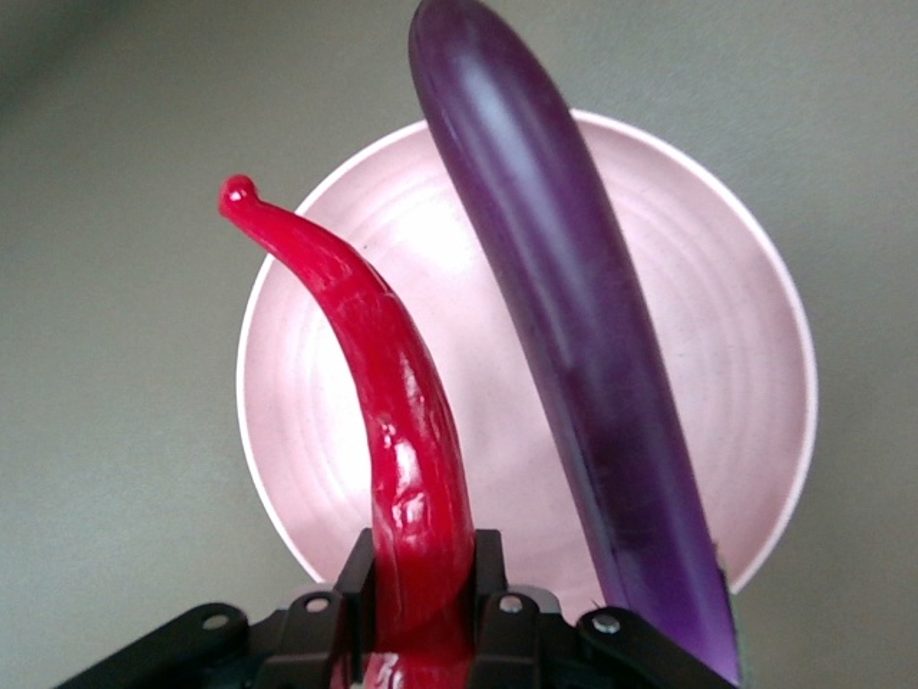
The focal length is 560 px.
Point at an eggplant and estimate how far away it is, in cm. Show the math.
Location: (575, 329)
Edges: (528, 362), (648, 317)
Size in the image = √((648 - 528)² + (362 - 317)²) = 128 px
Real size ≈ 3.4 cm
Depth = focal length · real size / size in the image = 560 · 3.4 / 128 = 14.9 cm
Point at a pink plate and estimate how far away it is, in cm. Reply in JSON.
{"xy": [309, 415], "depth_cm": 22.0}
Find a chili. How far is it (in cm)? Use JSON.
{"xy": [395, 432], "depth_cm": 14.1}
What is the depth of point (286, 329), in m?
0.211
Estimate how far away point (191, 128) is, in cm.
22.7
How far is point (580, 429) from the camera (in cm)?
15.1
